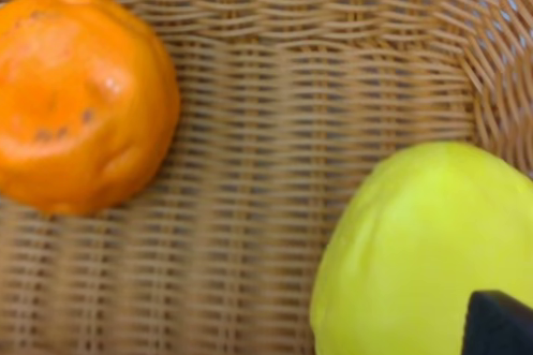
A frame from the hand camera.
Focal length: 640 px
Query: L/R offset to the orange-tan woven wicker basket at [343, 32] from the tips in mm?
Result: right 56 mm
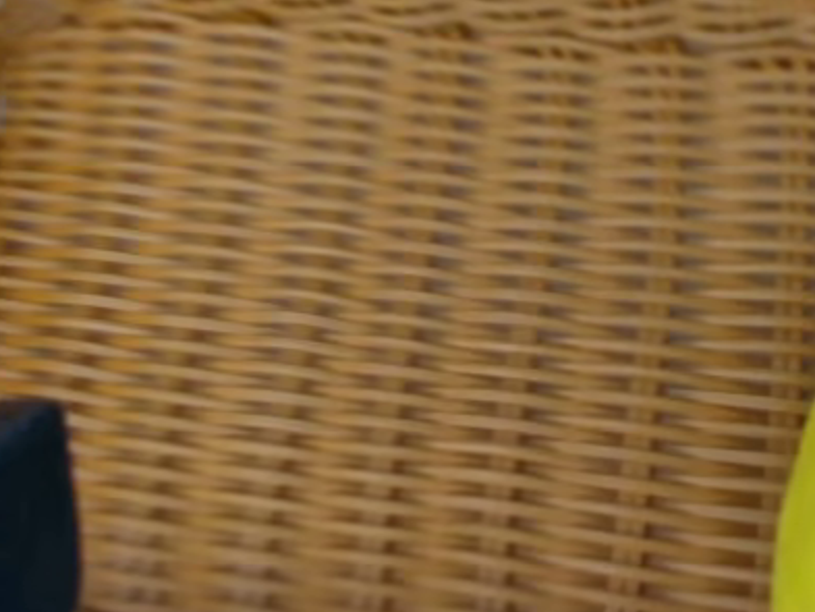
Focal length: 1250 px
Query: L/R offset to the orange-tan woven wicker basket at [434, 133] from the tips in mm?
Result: left 26 mm
